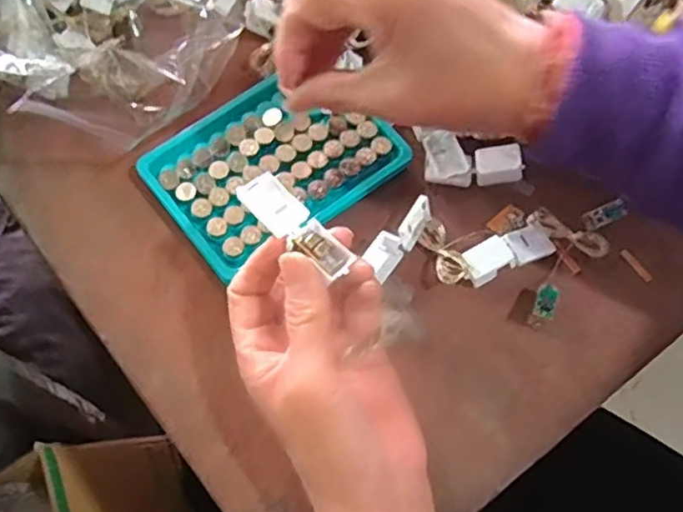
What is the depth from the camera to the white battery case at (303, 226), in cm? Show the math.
Edge pixels: (249, 181), (344, 275)
Physical span across the line of sight ≈ 5.8 cm
Span in the image = √((344 − 249)² + (275 − 181)²) = 134 px
Focal length ≈ 640 px
Distance = focal length × physical span ÷ span in the image = 640 × 5.8 ÷ 134 = 27.7 cm
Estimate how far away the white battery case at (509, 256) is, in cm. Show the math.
Edge pixels: (466, 270), (548, 234)
Physical span across the line of sight ≈ 5.0 cm
Span in the image = √((548 − 466)² + (270 − 234)²) = 90 px
Distance = focal length × physical span ÷ span in the image = 640 × 5.0 ÷ 90 = 35.6 cm
